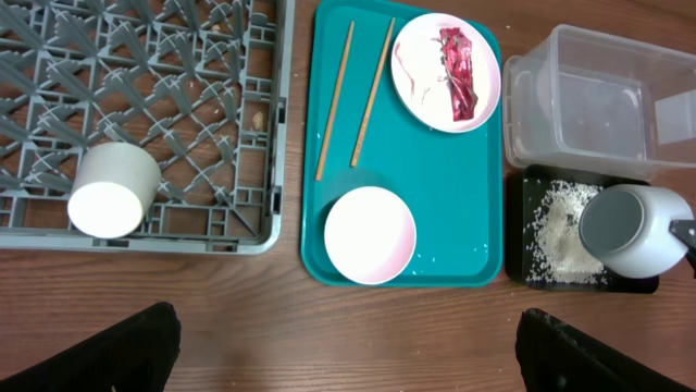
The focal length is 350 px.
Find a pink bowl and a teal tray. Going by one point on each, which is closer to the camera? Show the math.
Pink bowl: pixel (371, 223), depth ≈ 46.4 cm
Teal tray: pixel (438, 168), depth ≈ 52.8 cm
Depths: 46.4 < 52.8
Answer: pink bowl
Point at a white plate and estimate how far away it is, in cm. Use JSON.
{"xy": [417, 45], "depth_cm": 52.3}
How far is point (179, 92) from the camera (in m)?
0.393
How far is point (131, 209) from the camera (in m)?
0.318
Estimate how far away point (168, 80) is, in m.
0.414
